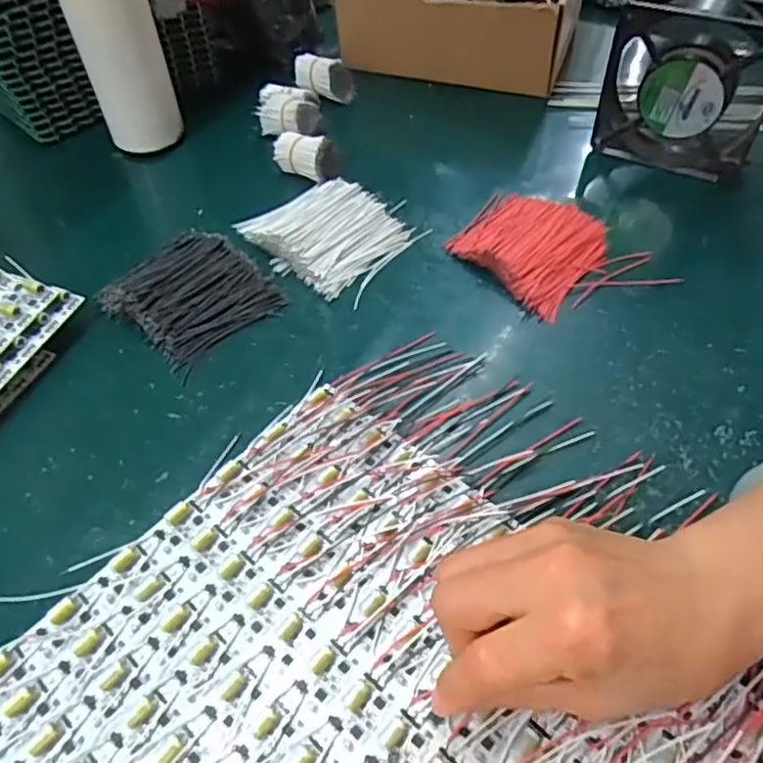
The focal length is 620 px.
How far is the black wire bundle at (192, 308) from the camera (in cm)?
43.1
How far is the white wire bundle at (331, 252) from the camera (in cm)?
47.1
